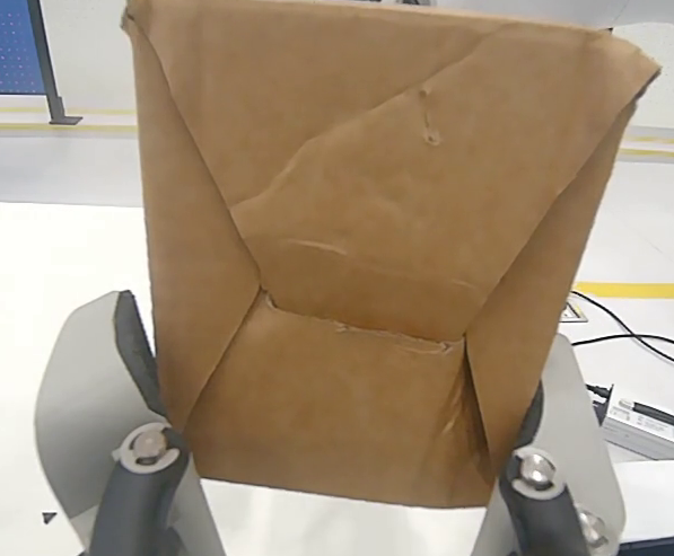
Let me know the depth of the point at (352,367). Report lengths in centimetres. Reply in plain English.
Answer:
The point at (352,367) lies at roughly 10.0 centimetres from the camera.
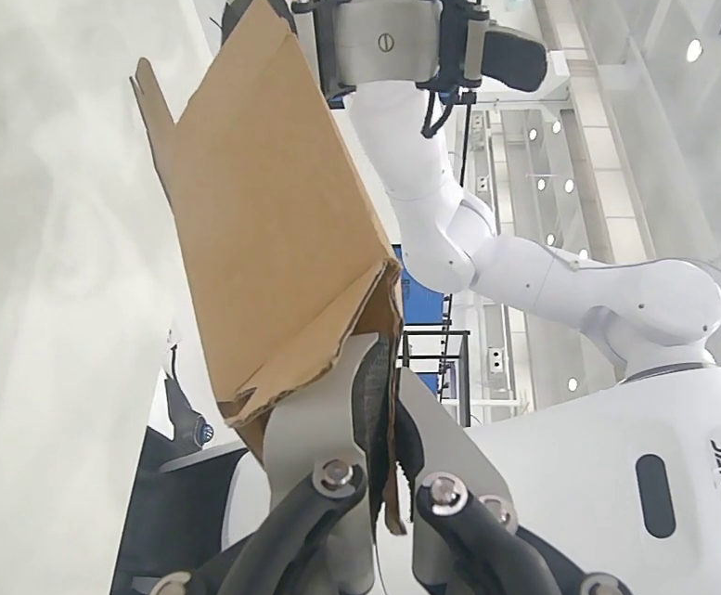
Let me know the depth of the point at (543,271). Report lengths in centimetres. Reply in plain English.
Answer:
The point at (543,271) lies at roughly 53.0 centimetres from the camera.
